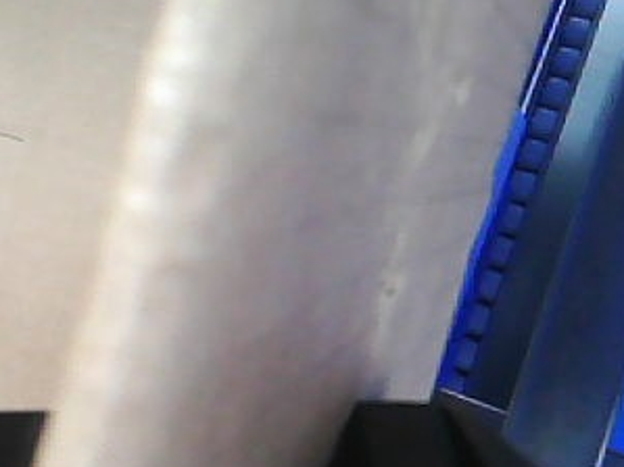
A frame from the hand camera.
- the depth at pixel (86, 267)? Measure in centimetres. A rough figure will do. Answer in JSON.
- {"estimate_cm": 33}
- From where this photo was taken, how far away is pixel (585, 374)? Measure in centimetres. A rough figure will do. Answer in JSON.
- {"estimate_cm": 42}
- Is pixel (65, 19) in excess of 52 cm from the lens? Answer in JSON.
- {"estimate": false}
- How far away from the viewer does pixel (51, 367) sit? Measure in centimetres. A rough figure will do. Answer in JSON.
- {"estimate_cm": 33}
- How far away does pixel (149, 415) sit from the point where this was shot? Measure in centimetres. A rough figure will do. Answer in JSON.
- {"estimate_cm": 6}
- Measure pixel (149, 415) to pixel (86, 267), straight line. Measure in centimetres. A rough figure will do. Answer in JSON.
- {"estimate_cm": 27}
